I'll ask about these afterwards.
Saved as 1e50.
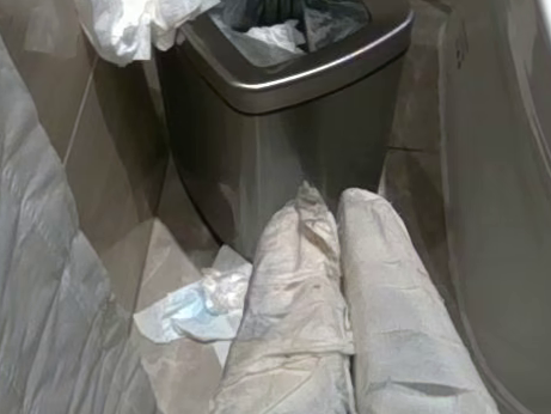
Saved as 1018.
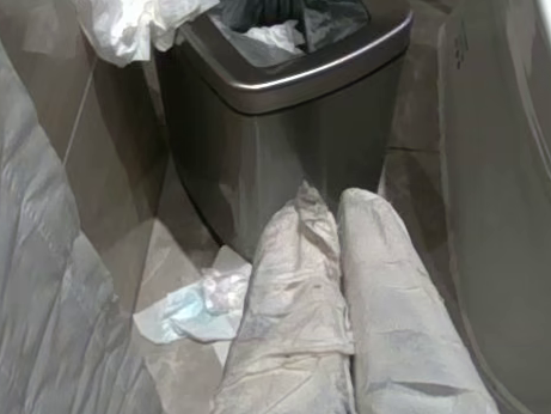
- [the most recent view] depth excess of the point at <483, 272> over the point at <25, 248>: 506 mm
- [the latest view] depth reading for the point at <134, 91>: 771 mm
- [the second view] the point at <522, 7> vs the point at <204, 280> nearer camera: the point at <522, 7>
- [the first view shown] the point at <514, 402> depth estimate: 792 mm
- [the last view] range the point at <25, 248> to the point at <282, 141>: 399 mm
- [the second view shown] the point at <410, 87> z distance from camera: 1039 mm
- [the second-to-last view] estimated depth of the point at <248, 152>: 660 mm
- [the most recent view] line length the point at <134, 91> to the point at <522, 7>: 402 mm
